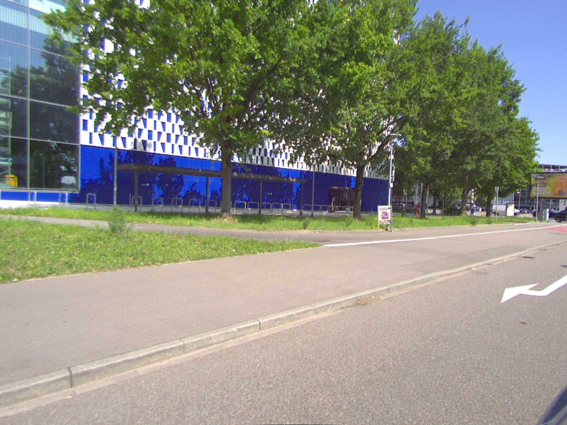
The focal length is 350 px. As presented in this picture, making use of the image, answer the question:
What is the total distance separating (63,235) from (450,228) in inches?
755

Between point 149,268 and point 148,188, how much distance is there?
21.5m

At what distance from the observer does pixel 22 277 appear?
18.2 feet

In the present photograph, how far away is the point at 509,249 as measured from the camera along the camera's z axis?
1234 cm

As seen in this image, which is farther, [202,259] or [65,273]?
[202,259]

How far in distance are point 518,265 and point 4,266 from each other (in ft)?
38.5

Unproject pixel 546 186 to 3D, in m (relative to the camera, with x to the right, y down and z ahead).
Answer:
(28.71, -2.72, 37.17)

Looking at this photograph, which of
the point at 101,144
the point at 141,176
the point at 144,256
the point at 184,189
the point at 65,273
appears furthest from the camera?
the point at 184,189

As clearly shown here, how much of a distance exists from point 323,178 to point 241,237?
3184 cm

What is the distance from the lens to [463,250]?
11.2m

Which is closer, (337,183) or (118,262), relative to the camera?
(118,262)

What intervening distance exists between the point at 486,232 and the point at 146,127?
23338mm

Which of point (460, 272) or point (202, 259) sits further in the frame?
point (460, 272)

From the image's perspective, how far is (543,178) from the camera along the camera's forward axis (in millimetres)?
37363

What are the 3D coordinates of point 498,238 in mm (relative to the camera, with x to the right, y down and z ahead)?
(10005, 1148, 15962)

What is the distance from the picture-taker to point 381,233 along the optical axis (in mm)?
15218

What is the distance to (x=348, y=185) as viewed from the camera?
44.6 m

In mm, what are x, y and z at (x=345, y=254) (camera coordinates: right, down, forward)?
(1623, 1058, 9078)

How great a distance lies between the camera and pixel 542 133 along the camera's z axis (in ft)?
123

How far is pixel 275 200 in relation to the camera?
35694 mm

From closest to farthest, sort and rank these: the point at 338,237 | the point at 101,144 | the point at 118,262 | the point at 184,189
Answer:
1. the point at 118,262
2. the point at 338,237
3. the point at 101,144
4. the point at 184,189

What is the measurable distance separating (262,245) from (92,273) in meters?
4.17

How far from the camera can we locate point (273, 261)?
7761 millimetres
